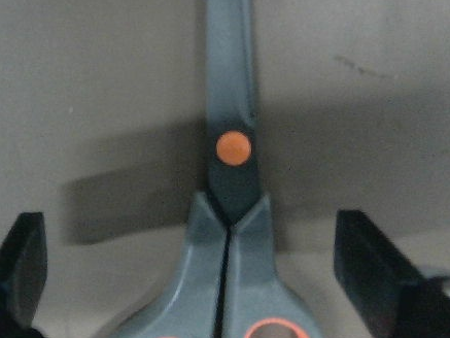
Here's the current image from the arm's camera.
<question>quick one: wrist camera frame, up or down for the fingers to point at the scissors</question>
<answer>down</answer>
